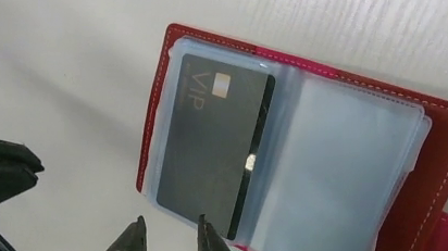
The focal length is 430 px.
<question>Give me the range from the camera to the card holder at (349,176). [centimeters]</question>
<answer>17.5 centimeters or so.</answer>
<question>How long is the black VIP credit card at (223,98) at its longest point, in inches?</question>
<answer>It comes to about 3.4 inches.</answer>
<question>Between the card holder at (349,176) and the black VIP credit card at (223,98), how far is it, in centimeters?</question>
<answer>7.1 centimeters</answer>
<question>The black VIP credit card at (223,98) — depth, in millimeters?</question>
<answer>The camera is 210 millimeters from the black VIP credit card at (223,98).</answer>
